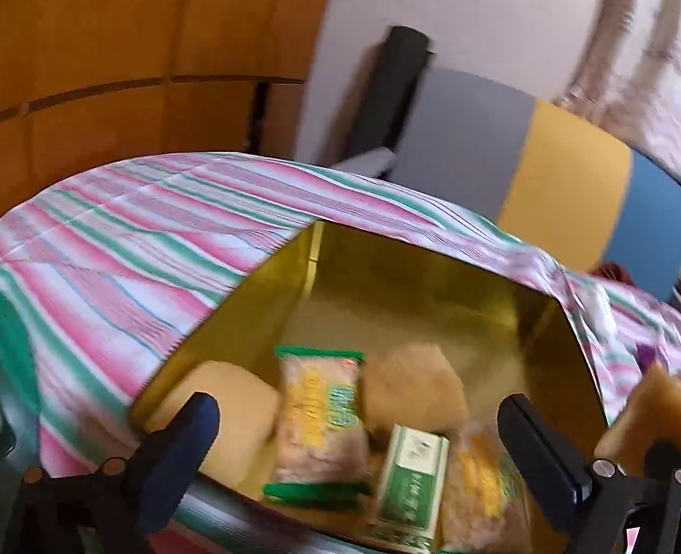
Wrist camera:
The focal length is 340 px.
Find the gold tin box. Give the pixel, then the depth in millimetres. It may not be in the frame, in which case answer none. -> (415, 286), 346 millimeters
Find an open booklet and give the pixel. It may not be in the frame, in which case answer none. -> none
Point to a small green-and-white carton, then give the depth in millimetres. It may not be in the frame, in which case answer none. -> (409, 488), 133 millimeters
